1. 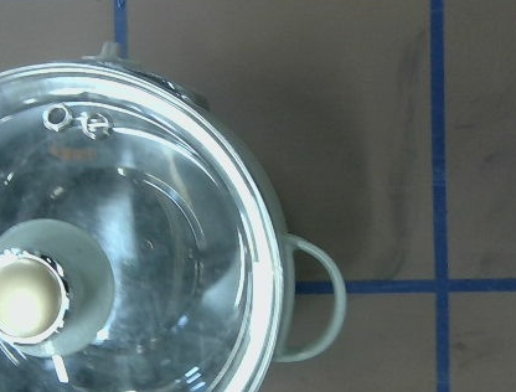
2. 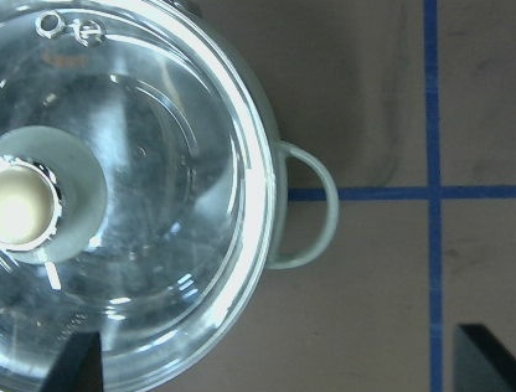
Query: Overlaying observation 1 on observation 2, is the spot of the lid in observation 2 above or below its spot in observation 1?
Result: Above
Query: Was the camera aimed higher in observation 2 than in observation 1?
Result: No
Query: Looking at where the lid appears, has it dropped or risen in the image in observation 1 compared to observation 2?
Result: Dropped
